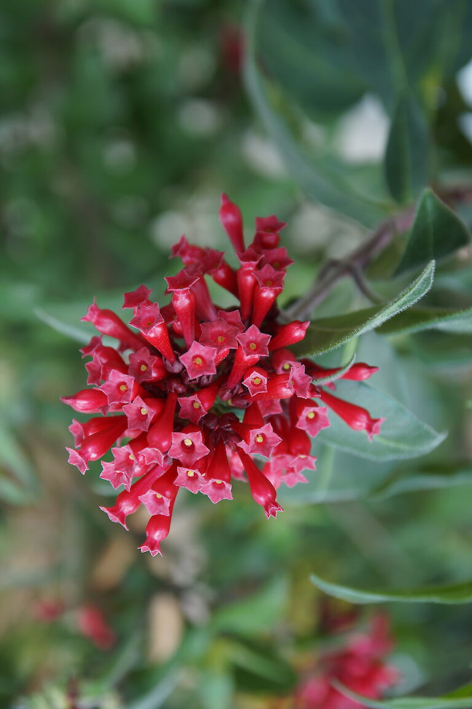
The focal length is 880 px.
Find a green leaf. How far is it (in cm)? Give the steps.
Pixel: (361, 319)
Edge pixels: (297, 351), (432, 280)
Size in the image = √((432 − 297)² + (351 − 280)²) = 153 px
Real size ≈ 3.3 cm
Depth = focal length × real size ÷ size in the image = 880 × 3.3 ÷ 153 = 19.0 cm
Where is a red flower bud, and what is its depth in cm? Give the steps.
Pixel: (232, 223)
Edge pixels: (224, 194), (239, 250)
Size in the image = √((239 − 224)² + (250 − 194)²) = 58 px
Real size ≈ 1.5 cm
Depth = focal length × real size ÷ size in the image = 880 × 1.5 ÷ 58 = 22.8 cm
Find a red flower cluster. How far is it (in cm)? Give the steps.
Pixel: (206, 385)
Edge pixels: (125, 524), (283, 223)
Size in the image = √((283 − 125)² + (524 − 223)²) = 340 px
Real size ≈ 7.8 cm
Depth = focal length × real size ÷ size in the image = 880 × 7.8 ÷ 340 = 20.2 cm
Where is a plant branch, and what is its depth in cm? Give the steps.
Pixel: (351, 263)
Edge pixels: (289, 316), (413, 209)
Size in the image = √((413 − 289)² + (316 − 209)²) = 164 px
Real size ≈ 4.2 cm
Depth = focal length × real size ÷ size in the image = 880 × 4.2 ÷ 164 = 22.5 cm
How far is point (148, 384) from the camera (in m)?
0.20
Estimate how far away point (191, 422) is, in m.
0.20
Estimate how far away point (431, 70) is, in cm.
31.8
